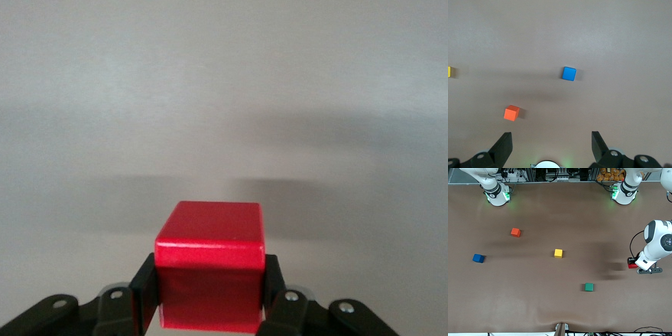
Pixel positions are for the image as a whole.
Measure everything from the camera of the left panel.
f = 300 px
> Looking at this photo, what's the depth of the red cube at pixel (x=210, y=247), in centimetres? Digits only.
13.3
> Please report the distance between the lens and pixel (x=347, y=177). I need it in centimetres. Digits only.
27.0
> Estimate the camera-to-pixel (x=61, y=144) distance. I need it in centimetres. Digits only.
28.4
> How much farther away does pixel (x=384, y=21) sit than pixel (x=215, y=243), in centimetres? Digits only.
10.8
